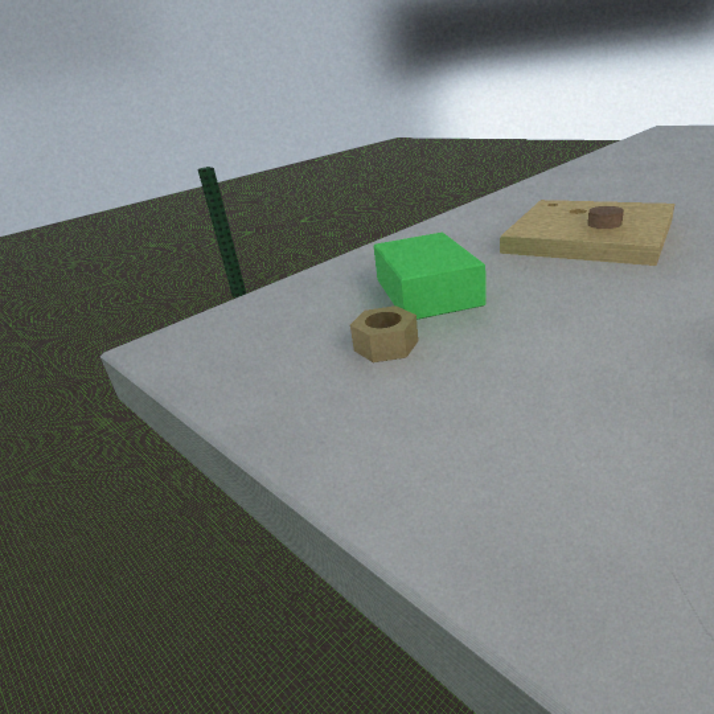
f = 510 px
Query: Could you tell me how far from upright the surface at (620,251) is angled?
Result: 0 degrees
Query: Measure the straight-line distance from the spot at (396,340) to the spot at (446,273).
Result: 4.9 centimetres
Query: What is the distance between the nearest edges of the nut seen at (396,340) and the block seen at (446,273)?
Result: 0.9 centimetres
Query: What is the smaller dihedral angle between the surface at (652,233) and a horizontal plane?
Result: 0 degrees
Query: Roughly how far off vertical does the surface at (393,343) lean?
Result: 0 degrees
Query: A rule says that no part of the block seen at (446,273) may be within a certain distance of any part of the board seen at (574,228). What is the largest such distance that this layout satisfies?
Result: 4.0 centimetres
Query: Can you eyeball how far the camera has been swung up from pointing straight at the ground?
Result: 61 degrees
